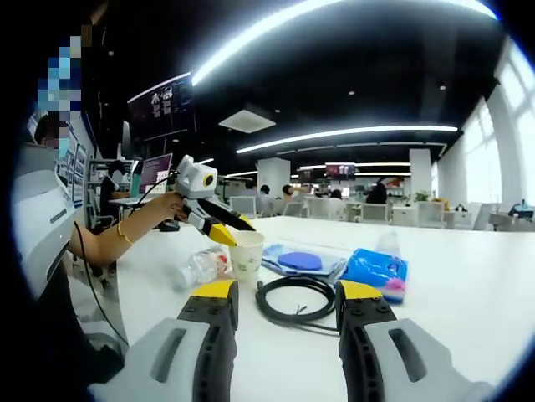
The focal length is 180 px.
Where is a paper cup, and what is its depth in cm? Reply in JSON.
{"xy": [246, 255], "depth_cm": 30.1}
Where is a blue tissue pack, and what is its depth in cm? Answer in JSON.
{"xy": [383, 271], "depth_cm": 25.0}
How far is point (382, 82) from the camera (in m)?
2.056
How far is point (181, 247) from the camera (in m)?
0.504
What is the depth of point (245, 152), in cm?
518.4
